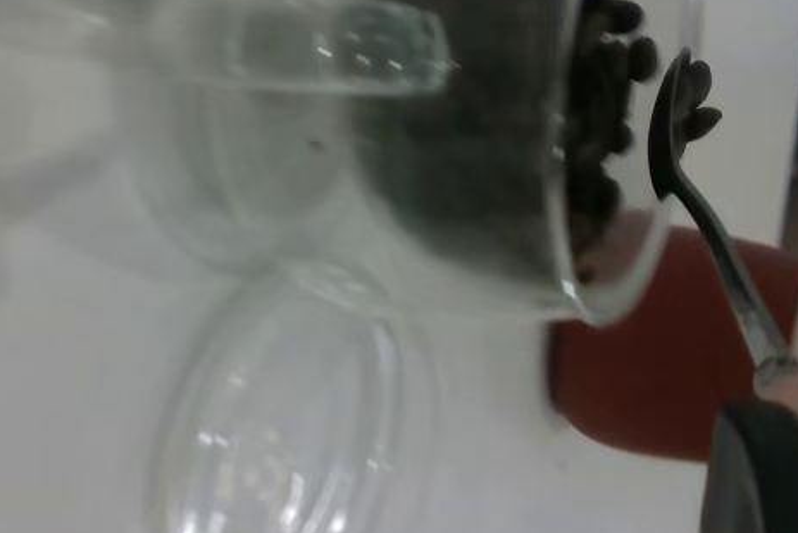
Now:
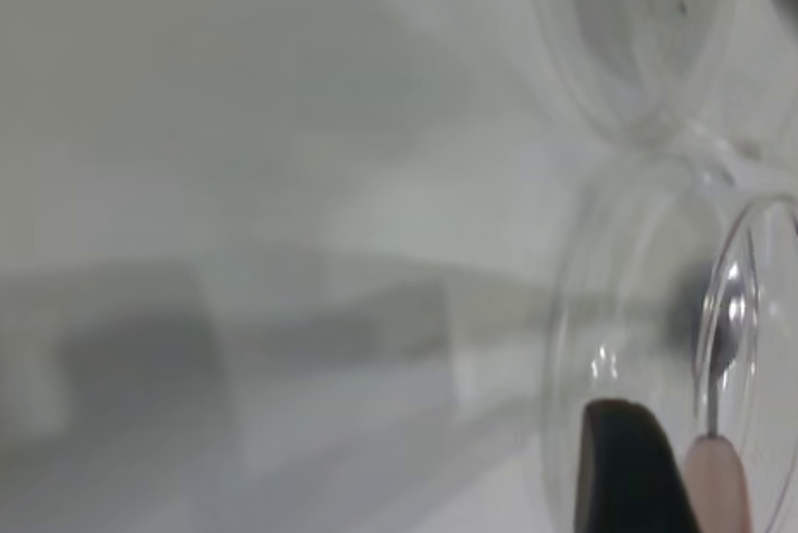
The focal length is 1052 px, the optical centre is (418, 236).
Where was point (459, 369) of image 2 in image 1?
[70, 506]
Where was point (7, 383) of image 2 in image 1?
out of view
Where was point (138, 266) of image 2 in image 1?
out of view
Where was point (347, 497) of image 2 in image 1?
out of view
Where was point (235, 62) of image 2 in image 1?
out of view
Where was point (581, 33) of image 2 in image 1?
[208, 190]
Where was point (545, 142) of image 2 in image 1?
[169, 290]
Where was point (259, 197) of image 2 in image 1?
out of view
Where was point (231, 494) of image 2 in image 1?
out of view
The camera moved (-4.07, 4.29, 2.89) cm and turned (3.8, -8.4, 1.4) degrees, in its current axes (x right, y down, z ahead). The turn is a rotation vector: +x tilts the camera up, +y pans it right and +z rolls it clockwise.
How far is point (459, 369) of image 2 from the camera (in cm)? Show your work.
Same point in image 1: (70, 506)
Lens distortion: small
Without the rotation = (70, 506) rotated by (-3.8, 8.4, -1.4) degrees = (237, 577)
Shift in x = 237 - 459 = -222 px
Pixels from centre = 237 - 418 = -181 px
Depth = (focal length × move right - pixels from centre × move ahead) / shift = (1052 × (-4.07) - (-181) × 2.89) / (-222) = (-4281.64 - (-523.09)) / (-222) = -3758.55 / (-222) = 16.9 cm
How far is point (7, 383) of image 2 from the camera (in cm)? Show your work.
Same point in image 1: out of view, so can't triangulate
Depth ≈ 10.6 cm
